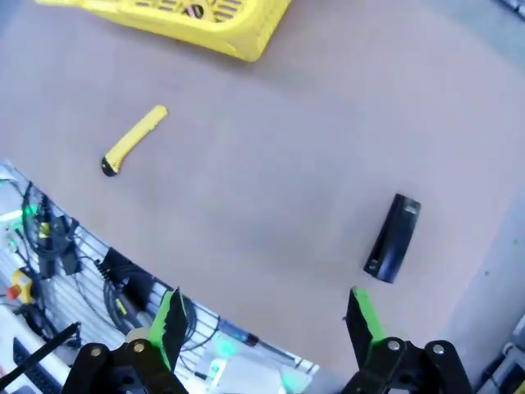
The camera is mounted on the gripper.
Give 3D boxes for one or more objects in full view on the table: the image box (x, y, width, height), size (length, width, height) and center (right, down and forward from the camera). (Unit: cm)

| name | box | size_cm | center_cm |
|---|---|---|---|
| yellow utility knife | [102, 105, 65, 71] | [14.3, 3.5, 1.6] | [-20.1, -9.0, 43.1] |

